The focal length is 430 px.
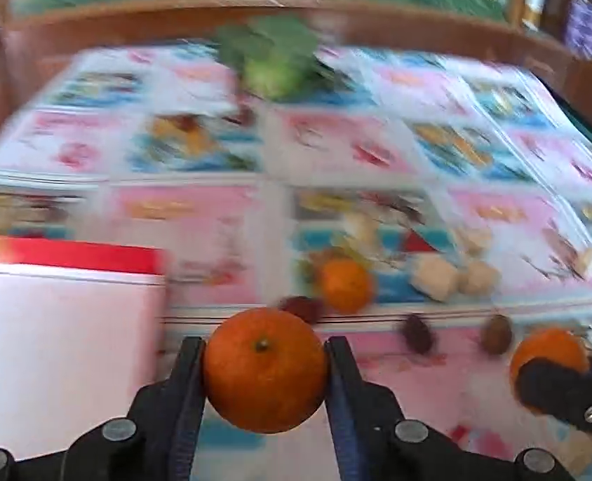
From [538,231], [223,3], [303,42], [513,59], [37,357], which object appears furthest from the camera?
[513,59]

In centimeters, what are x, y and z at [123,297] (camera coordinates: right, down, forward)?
(-10.6, 3.5, 25.0)

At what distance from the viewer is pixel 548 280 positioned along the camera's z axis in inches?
11.77

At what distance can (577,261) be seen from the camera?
31.9 cm

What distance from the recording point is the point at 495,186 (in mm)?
394

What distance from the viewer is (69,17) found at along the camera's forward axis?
107.7cm

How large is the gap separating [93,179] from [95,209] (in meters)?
0.05

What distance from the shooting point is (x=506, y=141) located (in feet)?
1.57

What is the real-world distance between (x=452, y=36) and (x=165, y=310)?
1.41 metres

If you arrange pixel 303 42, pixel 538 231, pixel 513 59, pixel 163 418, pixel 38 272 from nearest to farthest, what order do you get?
pixel 163 418 < pixel 38 272 < pixel 538 231 < pixel 303 42 < pixel 513 59

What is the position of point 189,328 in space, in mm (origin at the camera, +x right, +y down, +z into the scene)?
(-62, 52, 244)

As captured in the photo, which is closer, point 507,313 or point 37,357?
point 37,357

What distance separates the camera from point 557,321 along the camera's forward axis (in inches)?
10.51

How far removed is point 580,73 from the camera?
4.054ft

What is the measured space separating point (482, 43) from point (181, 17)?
1017mm

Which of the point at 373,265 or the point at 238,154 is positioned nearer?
the point at 373,265

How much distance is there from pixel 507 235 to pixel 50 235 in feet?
1.21

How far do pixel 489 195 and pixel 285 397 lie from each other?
0.35 metres

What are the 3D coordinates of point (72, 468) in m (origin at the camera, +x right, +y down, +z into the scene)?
(-0.038, 0.040, 0.060)

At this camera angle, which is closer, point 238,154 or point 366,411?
point 366,411

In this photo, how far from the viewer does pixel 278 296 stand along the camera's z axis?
269 mm

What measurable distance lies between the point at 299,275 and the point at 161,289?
3.57 inches

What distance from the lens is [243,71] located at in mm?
488
